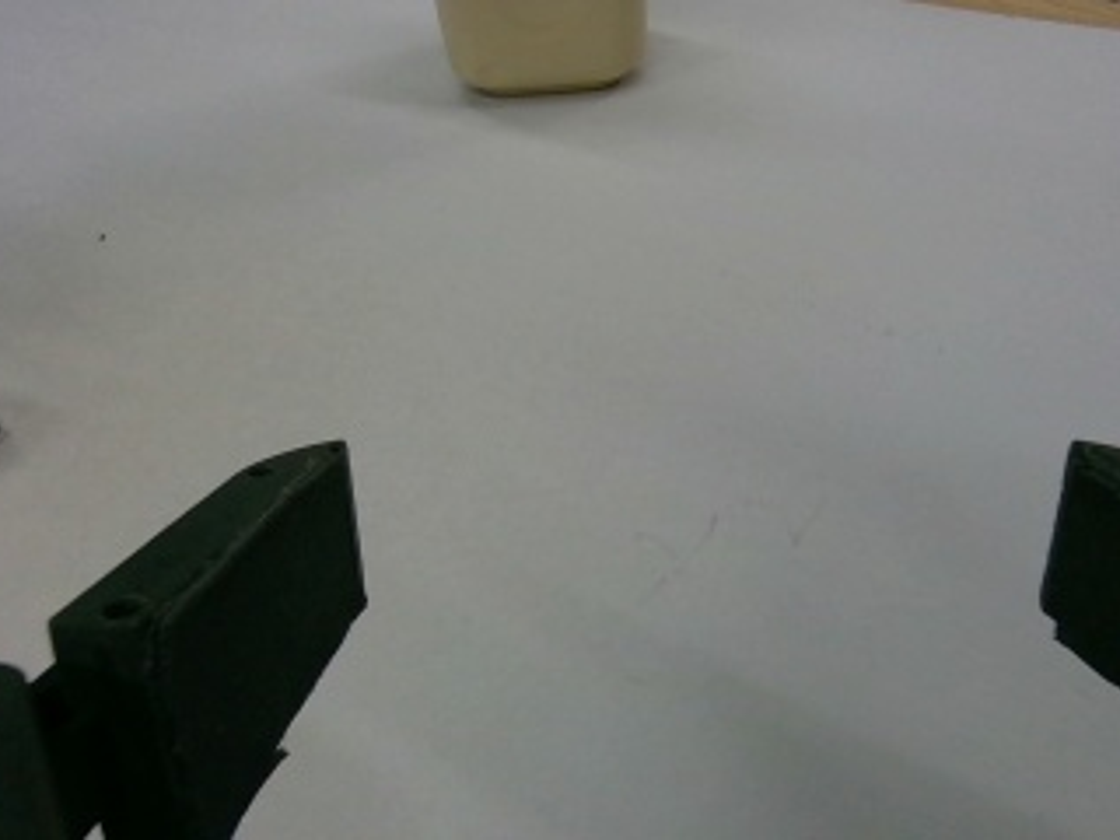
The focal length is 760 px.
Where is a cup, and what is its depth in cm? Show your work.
Position in the image: (540, 43)
Edges: (446, 49), (645, 49)
Apparent size = 645 - 446 = 199 px
Actual size ≈ 7.9 cm
Depth = focal length * actual size / apparent size = 760 * 7.9 / 199 = 30.2 cm
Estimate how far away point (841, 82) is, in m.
0.310
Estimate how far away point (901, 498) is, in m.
0.171
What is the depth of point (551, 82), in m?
0.305
